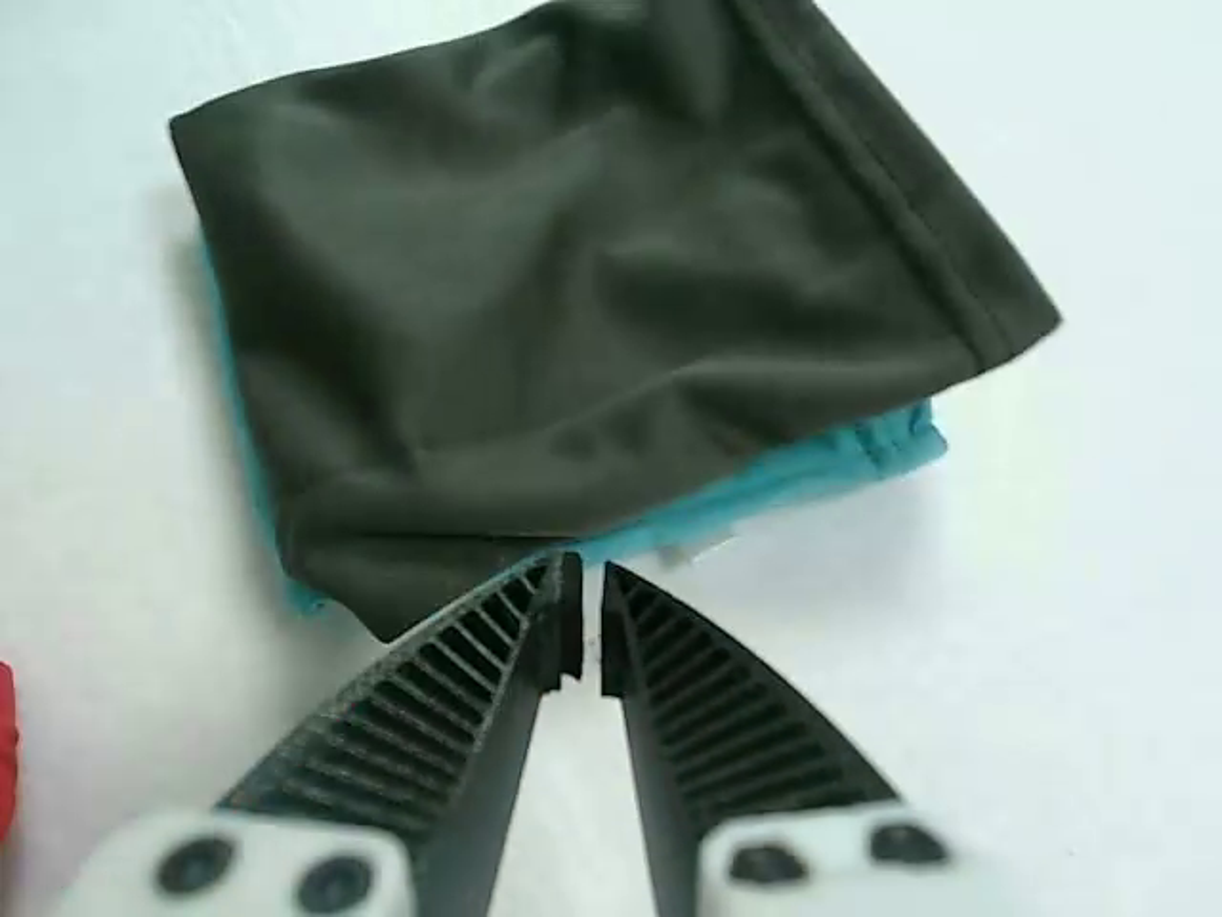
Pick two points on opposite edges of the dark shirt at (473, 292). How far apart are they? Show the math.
Actual size: about 15.1 cm
Endpoints: (241, 396), (899, 103)
Size in the image = sqrt((899 - 241)^2 + (396 - 103)^2) = 720 px
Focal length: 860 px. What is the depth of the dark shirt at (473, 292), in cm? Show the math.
Distance from the camera = focal length * actual size / size in the image = 860 * 15.1 / 720 = 18.0 cm
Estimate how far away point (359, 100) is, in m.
0.207
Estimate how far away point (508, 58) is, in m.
0.217
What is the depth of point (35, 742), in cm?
18.6
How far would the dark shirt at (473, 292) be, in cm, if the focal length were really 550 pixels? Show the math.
Distance from the camera = focal length * actual size / size in the image = 550 * 15.1 / 720 = 11.5 cm
